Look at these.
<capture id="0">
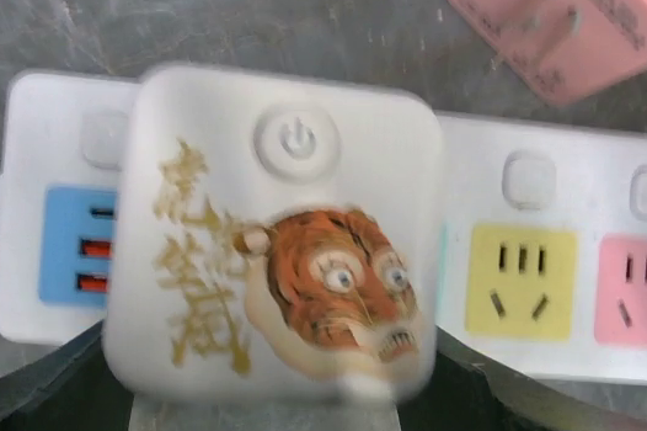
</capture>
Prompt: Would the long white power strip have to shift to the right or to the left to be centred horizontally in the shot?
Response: left

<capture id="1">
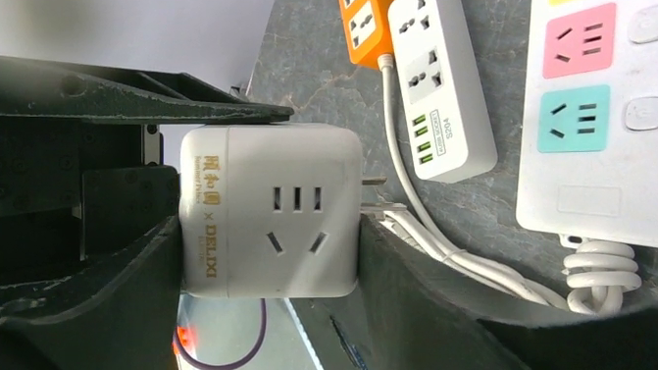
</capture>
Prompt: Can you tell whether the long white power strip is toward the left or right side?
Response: right

